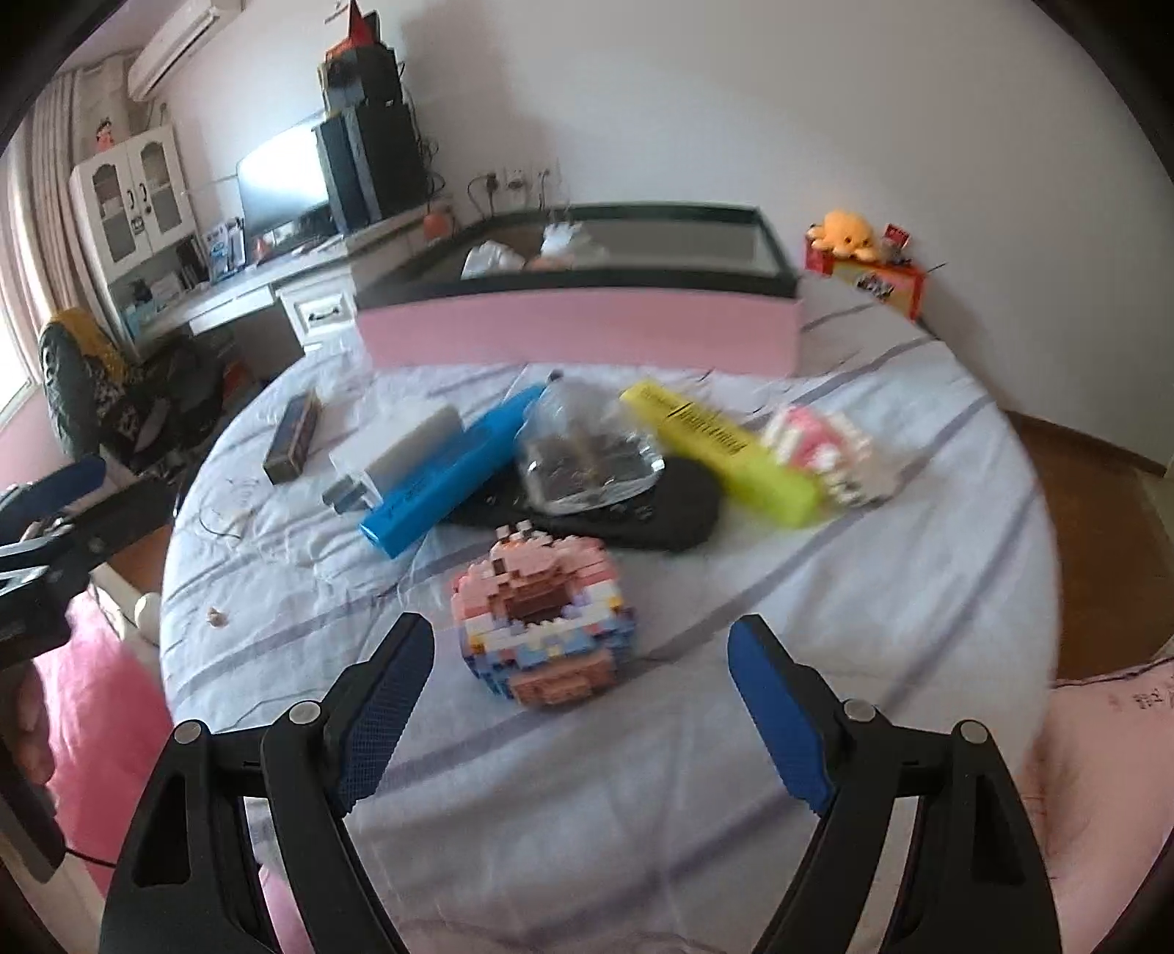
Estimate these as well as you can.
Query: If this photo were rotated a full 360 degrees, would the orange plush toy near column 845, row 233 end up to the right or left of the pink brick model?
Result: right
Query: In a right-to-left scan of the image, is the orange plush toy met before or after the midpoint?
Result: before
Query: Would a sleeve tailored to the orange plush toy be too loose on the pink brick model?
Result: yes
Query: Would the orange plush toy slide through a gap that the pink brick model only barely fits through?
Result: no
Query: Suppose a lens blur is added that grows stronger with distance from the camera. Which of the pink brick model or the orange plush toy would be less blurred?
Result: the pink brick model
